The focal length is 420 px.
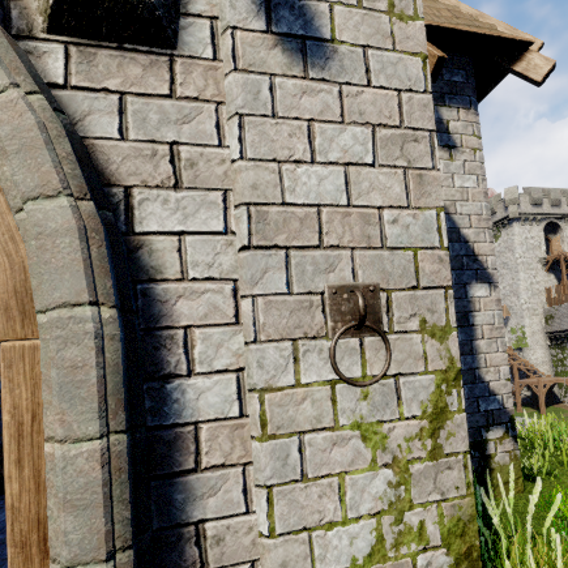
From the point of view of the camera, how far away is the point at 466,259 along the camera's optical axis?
17.7ft

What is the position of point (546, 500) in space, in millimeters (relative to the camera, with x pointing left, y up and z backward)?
(-3075, -2535, -4323)

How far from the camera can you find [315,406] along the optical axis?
164cm

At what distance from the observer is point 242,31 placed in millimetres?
1903

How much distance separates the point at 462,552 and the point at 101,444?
152cm

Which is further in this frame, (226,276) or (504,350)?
(504,350)

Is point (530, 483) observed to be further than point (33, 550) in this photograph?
Yes

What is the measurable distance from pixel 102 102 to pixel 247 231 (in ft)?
2.38

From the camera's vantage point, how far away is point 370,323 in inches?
67.1

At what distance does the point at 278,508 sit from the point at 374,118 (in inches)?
67.4

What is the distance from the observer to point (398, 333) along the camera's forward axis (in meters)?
1.77

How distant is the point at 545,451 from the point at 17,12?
8.71 m

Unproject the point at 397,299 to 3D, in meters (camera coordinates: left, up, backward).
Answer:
(-0.50, -0.07, -1.80)

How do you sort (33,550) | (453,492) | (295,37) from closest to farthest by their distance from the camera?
(33,550), (453,492), (295,37)

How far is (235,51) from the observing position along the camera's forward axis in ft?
6.17

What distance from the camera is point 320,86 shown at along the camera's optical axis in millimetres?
1926

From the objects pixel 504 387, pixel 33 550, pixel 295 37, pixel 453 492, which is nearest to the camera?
pixel 33 550

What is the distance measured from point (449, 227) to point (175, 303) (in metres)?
4.66

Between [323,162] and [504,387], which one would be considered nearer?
[323,162]

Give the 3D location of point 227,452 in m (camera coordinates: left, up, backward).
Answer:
(0.21, -0.66, -1.59)

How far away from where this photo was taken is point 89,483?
4.11ft

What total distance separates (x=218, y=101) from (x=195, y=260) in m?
0.68

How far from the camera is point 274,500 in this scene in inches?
60.4
